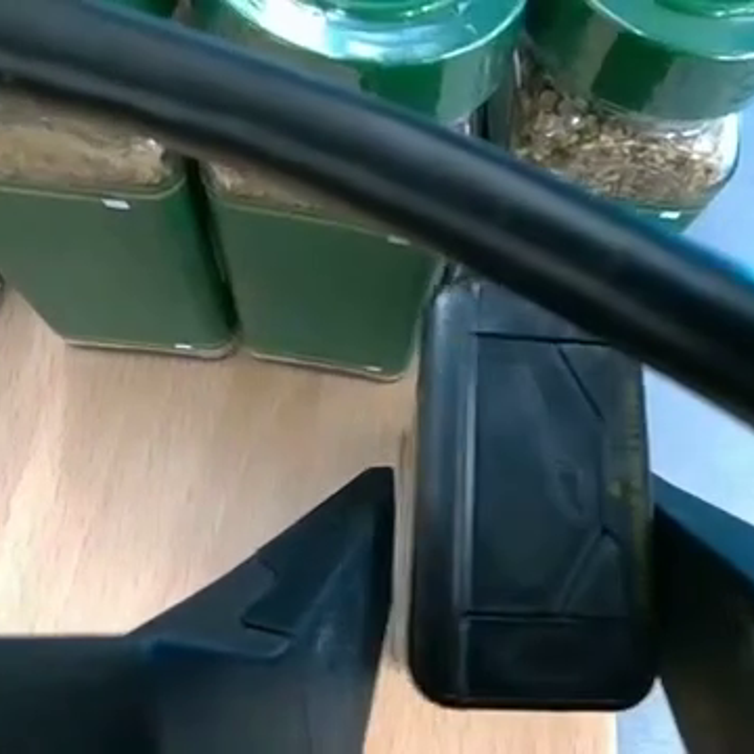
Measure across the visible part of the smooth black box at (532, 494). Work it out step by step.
Physical size: about 2.9 cm
Opposite edges: (415, 494), (650, 494)
Apparent size = 650 - 415 = 235 px
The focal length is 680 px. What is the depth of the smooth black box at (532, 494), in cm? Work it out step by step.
Depth = focal length * physical size / apparent size = 680 * 2.9 / 235 = 8.4 cm
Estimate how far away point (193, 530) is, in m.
0.157
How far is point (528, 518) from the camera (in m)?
0.083
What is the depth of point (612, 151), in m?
0.103
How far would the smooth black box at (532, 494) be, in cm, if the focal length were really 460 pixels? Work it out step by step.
Depth = focal length * physical size / apparent size = 460 * 2.9 / 235 = 5.7 cm
